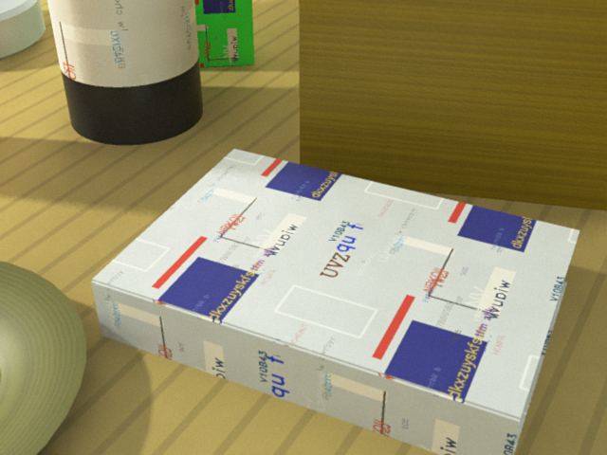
How distant is the spot at (441, 154) from the book at (348, 300)?
A) 24.0 cm
B) 8.6 cm
C) 14.3 cm
D) 40.1 cm
=> C
How distant is the spot at (139, 295) from the spot at (152, 327)?
=> 1.6 cm
How distant is the spot at (463, 426) from the spot at (597, 209)?
A) 20.0 cm
B) 11.5 cm
=> A
How distant is the spot at (545, 142) from the spot at (358, 250)?
A) 8.2 cm
B) 2.9 cm
C) 13.6 cm
D) 4.9 cm
=> C
Estimate depth: the spot at (545, 142).
A) 26.3 cm
B) 68.3 cm
C) 42.4 cm
D) 16.3 cm
=> C
Could you estimate how far the book at (348, 300) is from the camera?
A) 8.0 cm
B) 16.2 cm
C) 32.9 cm
=> C
Give me the range from the camera to the spot at (463, 426).
A) 29.0 cm
B) 57.0 cm
=> A
Along the viewing direction, how far away is the spot at (139, 295)?
A) 49.7 cm
B) 22.2 cm
C) 33.3 cm
D) 14.9 cm
=> C
